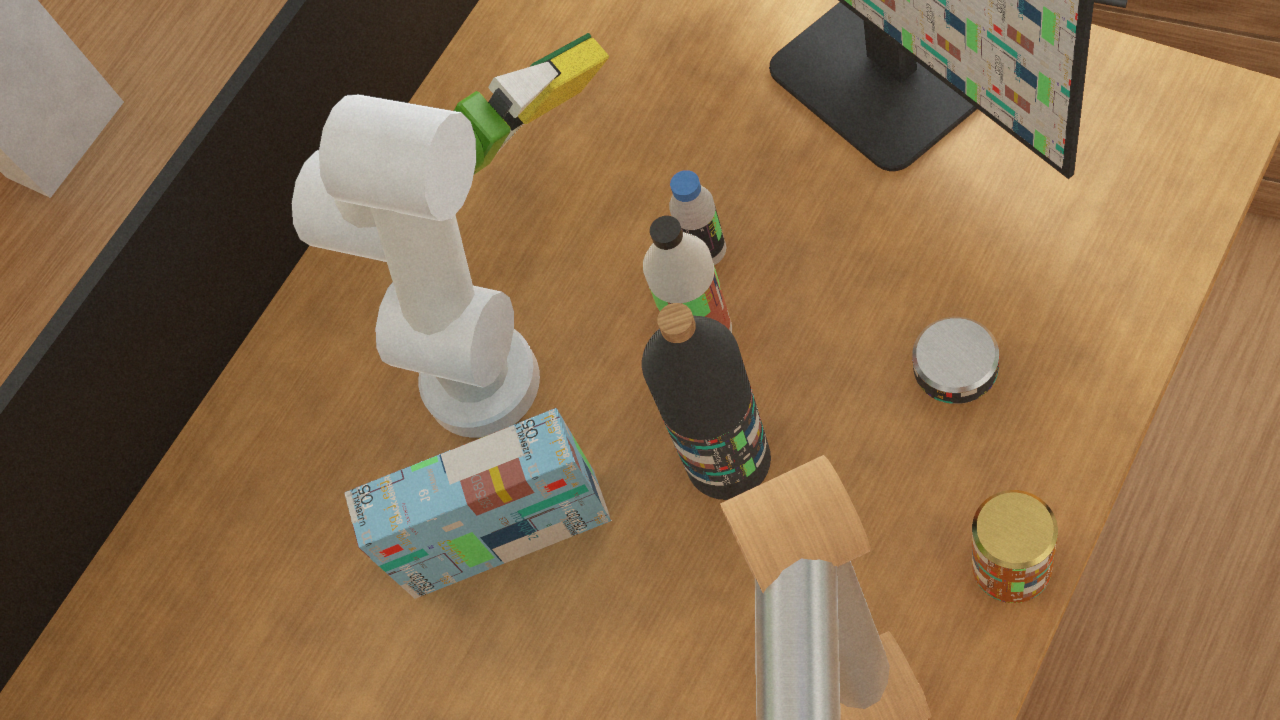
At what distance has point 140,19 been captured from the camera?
3.060 metres

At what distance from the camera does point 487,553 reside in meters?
1.476

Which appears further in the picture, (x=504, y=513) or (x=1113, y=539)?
(x=1113, y=539)

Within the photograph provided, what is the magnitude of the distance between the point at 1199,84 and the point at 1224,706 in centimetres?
92.9

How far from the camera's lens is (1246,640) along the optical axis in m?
2.093

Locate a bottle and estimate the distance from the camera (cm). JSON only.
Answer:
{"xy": [697, 212], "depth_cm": 152.8}

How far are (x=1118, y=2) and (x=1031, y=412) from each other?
80.5cm

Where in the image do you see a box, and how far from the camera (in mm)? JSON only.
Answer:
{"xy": [478, 505], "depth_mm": 1379}

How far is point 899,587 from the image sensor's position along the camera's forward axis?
1.420 m

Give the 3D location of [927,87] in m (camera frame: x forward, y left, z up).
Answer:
(1.652, -0.321, 0.304)

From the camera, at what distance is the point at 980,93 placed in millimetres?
1499

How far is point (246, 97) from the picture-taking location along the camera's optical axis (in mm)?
1545

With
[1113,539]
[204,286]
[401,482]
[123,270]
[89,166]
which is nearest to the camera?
[401,482]

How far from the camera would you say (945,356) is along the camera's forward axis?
58.17 inches

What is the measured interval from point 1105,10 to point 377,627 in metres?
1.330

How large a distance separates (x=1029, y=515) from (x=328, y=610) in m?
0.709

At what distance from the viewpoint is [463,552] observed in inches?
57.31

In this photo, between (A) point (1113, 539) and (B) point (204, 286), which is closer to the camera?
(B) point (204, 286)

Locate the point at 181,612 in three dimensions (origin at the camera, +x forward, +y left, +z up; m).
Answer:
(1.558, 0.482, -0.265)
